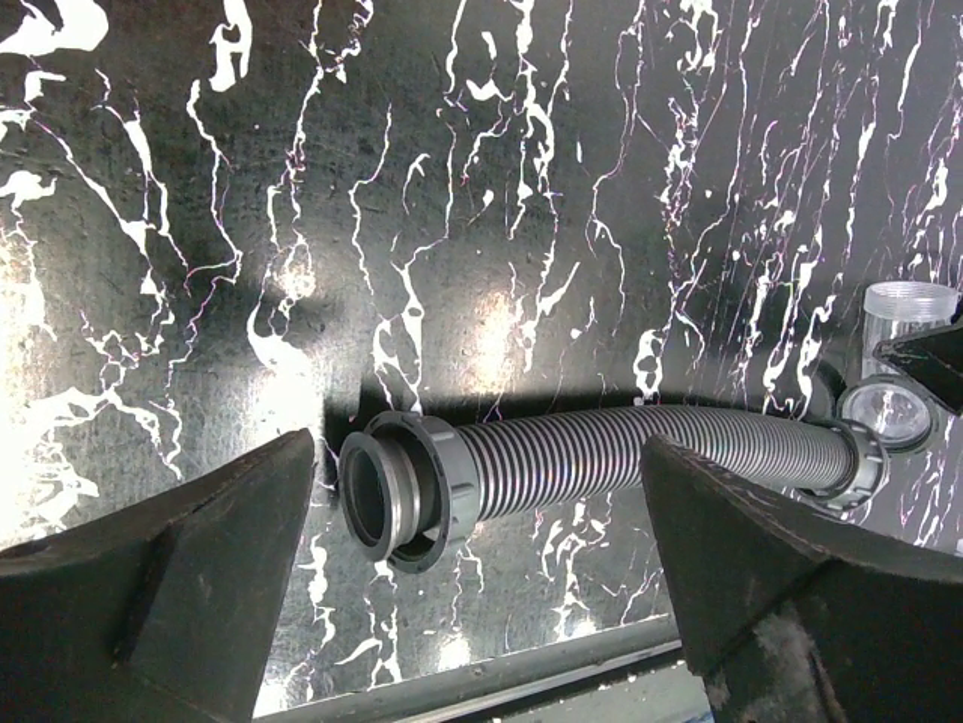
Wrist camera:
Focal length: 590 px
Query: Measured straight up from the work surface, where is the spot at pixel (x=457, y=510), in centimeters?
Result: 6.1 cm.
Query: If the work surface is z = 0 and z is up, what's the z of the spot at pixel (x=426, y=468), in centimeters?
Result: 5.2 cm.
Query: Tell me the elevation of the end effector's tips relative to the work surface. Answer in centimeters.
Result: 13.1 cm.
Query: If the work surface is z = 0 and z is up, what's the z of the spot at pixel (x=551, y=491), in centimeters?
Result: 4.4 cm.
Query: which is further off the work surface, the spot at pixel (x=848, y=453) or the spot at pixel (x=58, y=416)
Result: The spot at pixel (x=848, y=453).
